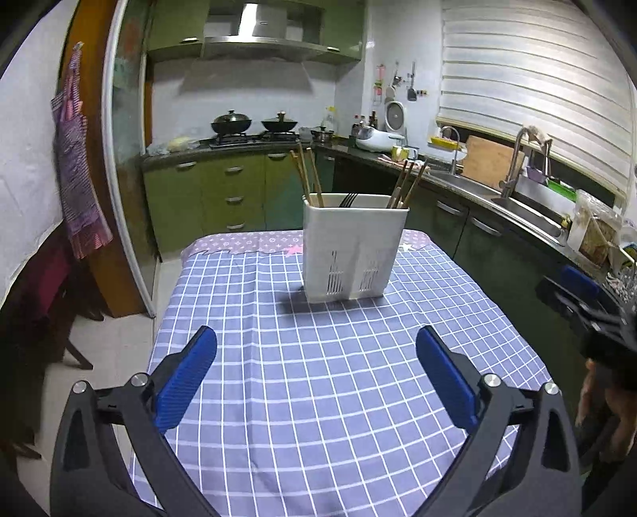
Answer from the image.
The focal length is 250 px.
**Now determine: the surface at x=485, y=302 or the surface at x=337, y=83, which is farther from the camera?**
surface at x=337, y=83

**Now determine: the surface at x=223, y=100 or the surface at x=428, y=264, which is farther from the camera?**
surface at x=223, y=100

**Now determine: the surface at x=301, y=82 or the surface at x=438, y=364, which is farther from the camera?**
surface at x=301, y=82

